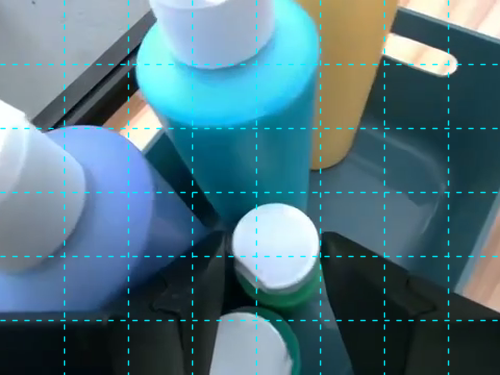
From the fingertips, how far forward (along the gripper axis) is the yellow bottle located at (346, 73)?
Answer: Approx. 0.047 m.
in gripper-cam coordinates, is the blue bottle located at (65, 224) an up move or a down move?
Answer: Up.
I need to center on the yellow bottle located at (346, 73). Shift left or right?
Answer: Right.
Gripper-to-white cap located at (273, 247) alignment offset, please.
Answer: Left: 0.001 m and up: 0.003 m.
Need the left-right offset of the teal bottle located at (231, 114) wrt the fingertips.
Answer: Left: 0.013 m.
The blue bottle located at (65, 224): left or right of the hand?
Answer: Left.
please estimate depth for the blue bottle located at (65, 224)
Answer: Approx. 0.057 m.
